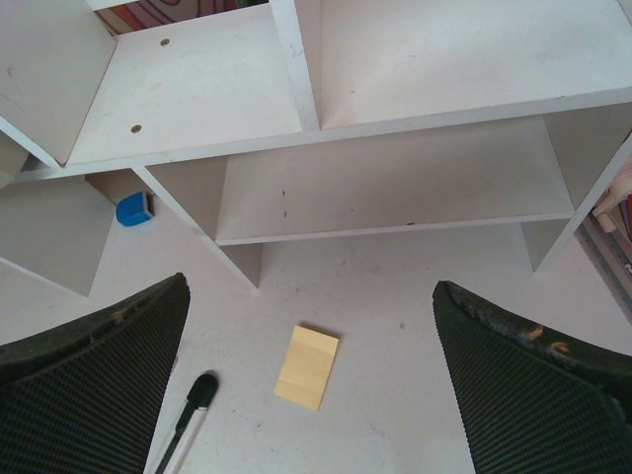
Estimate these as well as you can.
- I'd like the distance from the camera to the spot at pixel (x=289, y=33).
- 18.1 cm.
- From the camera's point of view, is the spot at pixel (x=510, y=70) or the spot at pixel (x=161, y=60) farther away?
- The spot at pixel (x=161, y=60).
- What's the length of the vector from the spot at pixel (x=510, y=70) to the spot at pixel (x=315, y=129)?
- 11.9 cm.
